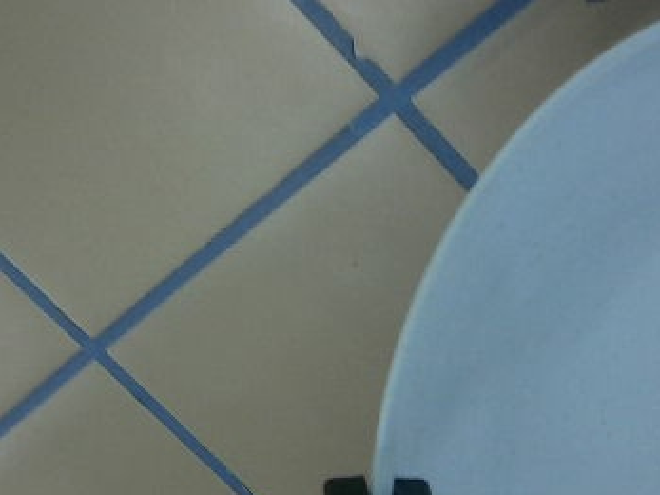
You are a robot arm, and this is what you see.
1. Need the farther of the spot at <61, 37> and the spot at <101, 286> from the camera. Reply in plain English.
Looking at the spot at <61, 37> and the spot at <101, 286>, the one further back is the spot at <101, 286>.
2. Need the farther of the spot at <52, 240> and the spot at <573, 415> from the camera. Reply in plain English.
Looking at the spot at <52, 240> and the spot at <573, 415>, the one further back is the spot at <52, 240>.
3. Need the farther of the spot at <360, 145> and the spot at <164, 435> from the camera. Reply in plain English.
Looking at the spot at <360, 145> and the spot at <164, 435>, the one further back is the spot at <164, 435>.
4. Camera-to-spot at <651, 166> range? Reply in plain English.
Measured from the camera, the spot at <651, 166> is 21.5 centimeters away.
